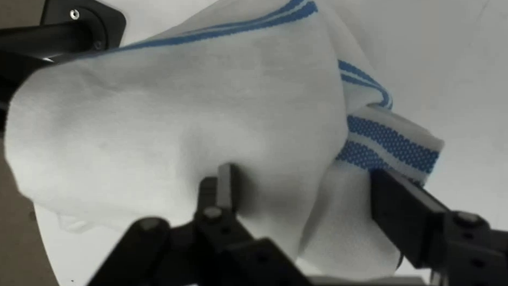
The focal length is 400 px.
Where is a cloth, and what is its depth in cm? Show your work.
Location: (242, 91)
Opposite edges: (58, 64), (441, 147)
Span in pixels = sqrt((441 - 58)^2 + (147 - 64)^2) = 392 px
Actual span ≈ 17.0 cm
Distance = focal length * actual span / span in pixels = 400 * 17.0 / 392 = 17.3 cm
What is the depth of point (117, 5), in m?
0.418
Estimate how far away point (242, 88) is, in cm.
16.4
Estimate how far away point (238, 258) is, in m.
0.096
